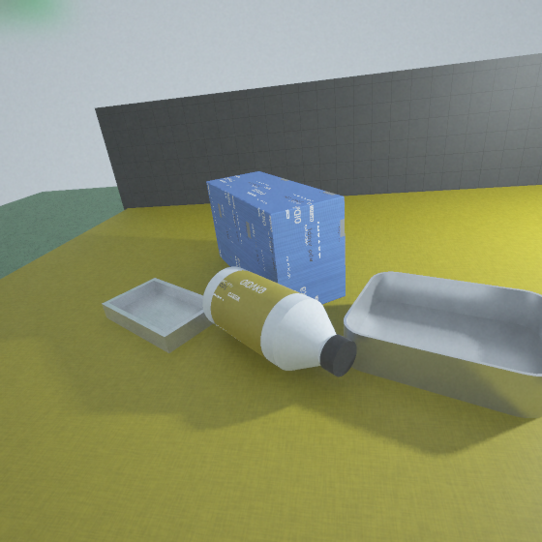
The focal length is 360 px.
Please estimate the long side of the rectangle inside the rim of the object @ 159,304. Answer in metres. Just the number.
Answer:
0.116
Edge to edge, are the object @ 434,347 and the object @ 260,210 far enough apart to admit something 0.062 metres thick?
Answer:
No
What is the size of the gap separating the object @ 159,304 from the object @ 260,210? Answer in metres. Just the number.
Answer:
0.054
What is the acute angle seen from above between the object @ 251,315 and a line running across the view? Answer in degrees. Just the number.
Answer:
48
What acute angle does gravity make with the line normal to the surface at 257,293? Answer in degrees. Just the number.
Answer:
17
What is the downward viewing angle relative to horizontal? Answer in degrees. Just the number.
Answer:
26
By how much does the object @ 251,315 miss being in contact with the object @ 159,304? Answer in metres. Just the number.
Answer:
0.014
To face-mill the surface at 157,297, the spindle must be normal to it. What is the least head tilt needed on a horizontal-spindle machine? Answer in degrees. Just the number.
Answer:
90
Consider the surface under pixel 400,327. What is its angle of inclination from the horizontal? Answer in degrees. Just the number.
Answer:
0
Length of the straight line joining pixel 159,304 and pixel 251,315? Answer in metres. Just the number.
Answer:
0.180
